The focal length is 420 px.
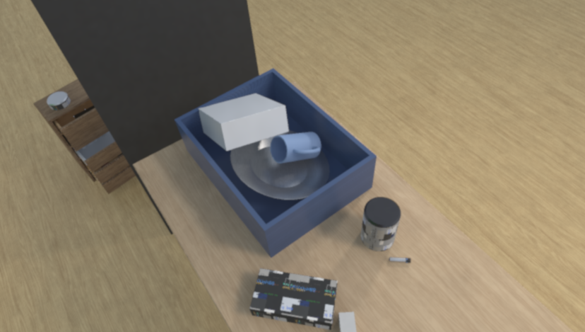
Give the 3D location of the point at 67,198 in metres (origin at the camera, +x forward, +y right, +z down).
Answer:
(1.989, -1.074, 0.155)

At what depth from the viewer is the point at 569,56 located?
7.809 feet

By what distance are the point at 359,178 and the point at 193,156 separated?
442mm

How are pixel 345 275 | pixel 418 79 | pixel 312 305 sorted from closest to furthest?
pixel 312 305, pixel 345 275, pixel 418 79

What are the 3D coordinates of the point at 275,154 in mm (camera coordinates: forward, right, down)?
(1023, -40, -28)

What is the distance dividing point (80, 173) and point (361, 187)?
1646mm

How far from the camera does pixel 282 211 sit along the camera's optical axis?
3.239 ft

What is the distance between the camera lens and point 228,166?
1.08 meters

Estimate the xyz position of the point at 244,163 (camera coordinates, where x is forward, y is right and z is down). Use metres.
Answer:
(1.011, -0.115, -0.007)

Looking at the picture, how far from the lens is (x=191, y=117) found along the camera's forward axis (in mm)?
1052

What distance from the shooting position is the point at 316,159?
1.07 metres

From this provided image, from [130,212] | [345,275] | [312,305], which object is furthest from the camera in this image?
[130,212]

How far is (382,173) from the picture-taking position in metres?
1.04

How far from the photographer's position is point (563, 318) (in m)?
1.51

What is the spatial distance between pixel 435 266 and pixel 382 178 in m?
0.25

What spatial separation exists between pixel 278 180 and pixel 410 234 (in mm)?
325

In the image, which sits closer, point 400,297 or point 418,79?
point 400,297

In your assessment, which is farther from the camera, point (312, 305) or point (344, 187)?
point (344, 187)

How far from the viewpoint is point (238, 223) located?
978 millimetres

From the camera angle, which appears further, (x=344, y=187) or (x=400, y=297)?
(x=344, y=187)

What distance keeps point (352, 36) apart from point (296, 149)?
186.7 cm

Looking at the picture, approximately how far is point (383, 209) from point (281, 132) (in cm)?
30.8

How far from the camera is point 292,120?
1169 millimetres
